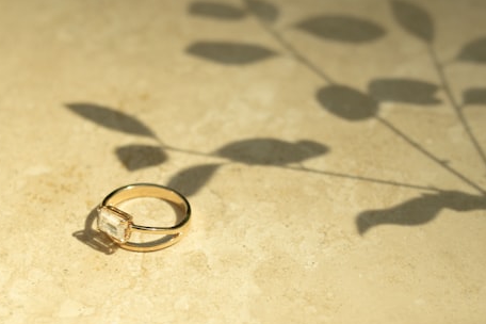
For this image, is the ring setting less than 500 millimetres away from the camera? (Y/N)
Y.
how far is it the spot at (266, 32) to the ring setting near (130, 228)
Roughly is fine. Say it as you would aloud.
Eighty-nine millimetres.
How far into the scene is the spot at (483, 302), counting from the camera? Roughly is fine. Say it as you would aloud.
Two hundred ninety-four millimetres.
Based on this photo, what's the distance between the spot at (280, 81) and the spot at (275, 166)? Roughly is fine. Say it as you would aloud.
Thirty-four millimetres.
What distance separates the spot at (280, 81) from the camera? Roughly is fine. Say it as you would aloud.
Three hundred forty-eight millimetres.
